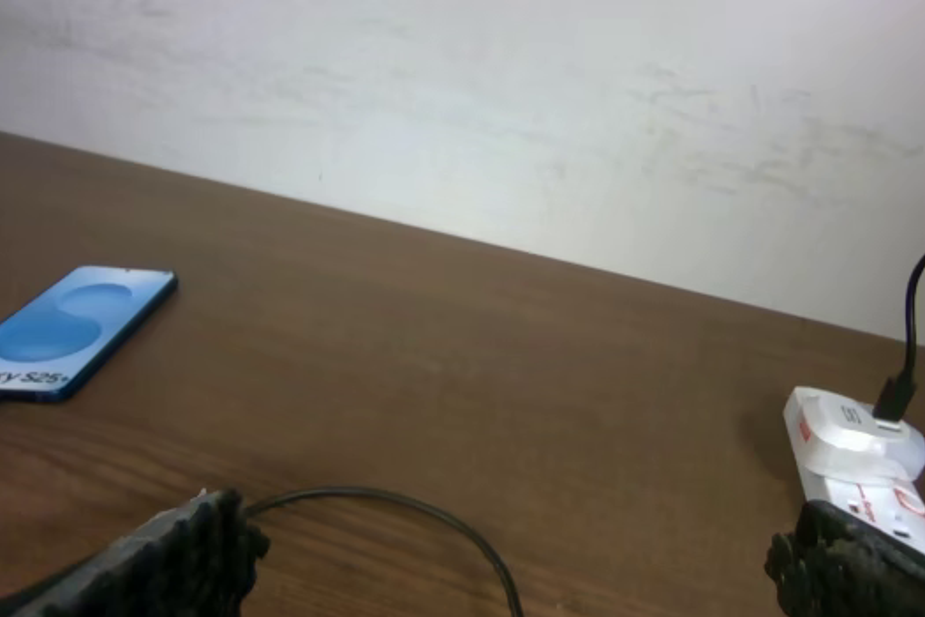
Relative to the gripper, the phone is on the left.
